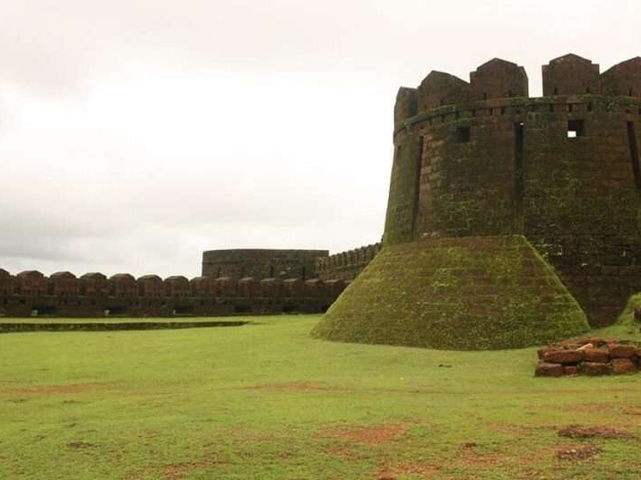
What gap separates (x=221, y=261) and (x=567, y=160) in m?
31.4

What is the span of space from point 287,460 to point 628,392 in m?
4.30

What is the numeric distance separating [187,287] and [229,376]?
19777 millimetres

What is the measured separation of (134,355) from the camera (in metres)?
12.6

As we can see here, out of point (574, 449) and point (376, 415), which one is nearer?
point (574, 449)

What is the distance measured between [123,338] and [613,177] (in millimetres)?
12421

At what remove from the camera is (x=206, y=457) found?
15.2 ft

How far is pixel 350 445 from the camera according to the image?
190 inches

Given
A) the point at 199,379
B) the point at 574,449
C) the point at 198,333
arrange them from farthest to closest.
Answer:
the point at 198,333 → the point at 199,379 → the point at 574,449

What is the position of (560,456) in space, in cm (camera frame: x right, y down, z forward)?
(165, 148, 433)

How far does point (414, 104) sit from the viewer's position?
16725 mm

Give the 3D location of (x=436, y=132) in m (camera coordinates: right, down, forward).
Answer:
(2.81, -2.62, 15.50)

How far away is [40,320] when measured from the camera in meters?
22.4

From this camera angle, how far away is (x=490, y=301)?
1256 centimetres

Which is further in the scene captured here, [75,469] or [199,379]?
[199,379]

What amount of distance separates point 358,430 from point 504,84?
11.4m

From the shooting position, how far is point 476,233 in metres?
14.2

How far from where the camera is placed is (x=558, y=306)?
12495 millimetres

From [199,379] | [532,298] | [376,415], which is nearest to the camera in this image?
[376,415]

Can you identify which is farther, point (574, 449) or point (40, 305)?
point (40, 305)

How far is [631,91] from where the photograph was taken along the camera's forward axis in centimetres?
1418

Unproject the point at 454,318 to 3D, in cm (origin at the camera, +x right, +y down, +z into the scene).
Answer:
(261, 153, 1246)

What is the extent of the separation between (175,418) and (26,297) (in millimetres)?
21495
